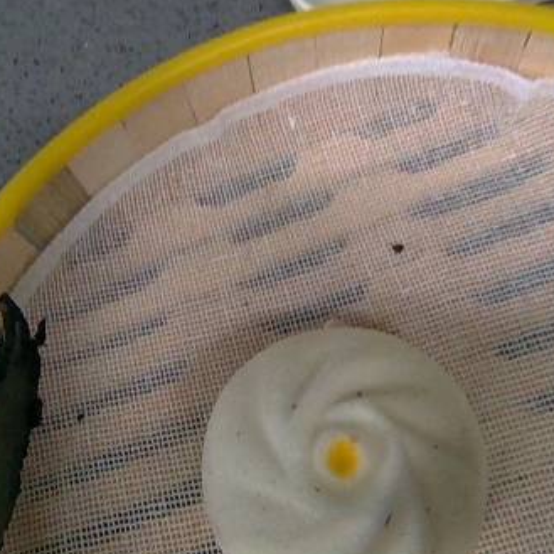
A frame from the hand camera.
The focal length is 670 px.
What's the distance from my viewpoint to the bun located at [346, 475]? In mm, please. Its depth is about 118 millimetres.
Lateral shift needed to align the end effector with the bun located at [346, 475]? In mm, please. Approximately 7 millimetres to the right.
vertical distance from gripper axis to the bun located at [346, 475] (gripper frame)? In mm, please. Roughly 32 millimetres down.
